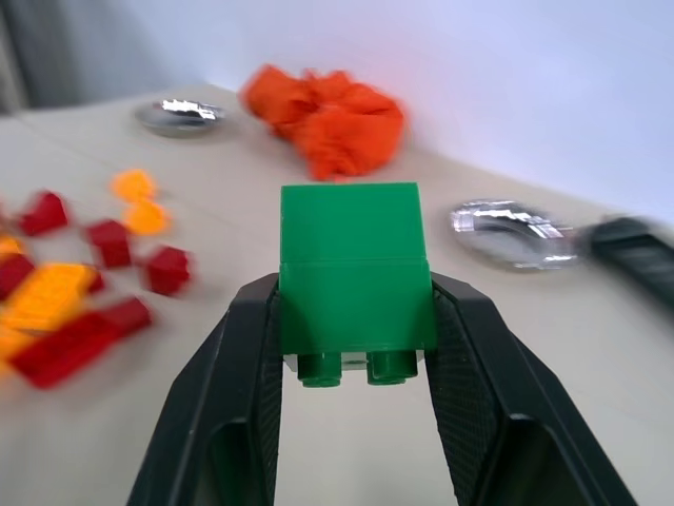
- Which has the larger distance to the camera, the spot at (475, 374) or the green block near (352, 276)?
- The green block near (352, 276), I'd say.
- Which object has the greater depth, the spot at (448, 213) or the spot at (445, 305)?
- The more distant is the spot at (448, 213).
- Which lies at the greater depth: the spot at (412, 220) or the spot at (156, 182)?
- The spot at (156, 182) lies farther out.
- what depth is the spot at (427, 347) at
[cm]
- Close to 8.4 cm.
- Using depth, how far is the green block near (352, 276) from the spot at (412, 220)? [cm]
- I get 2.0 cm.
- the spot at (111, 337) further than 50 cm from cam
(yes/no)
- no
